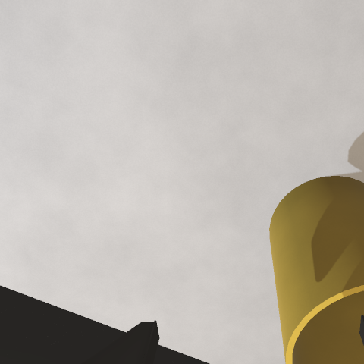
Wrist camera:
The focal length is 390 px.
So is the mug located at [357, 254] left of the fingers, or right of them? Right.
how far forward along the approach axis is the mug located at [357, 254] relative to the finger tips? 4.7 cm.
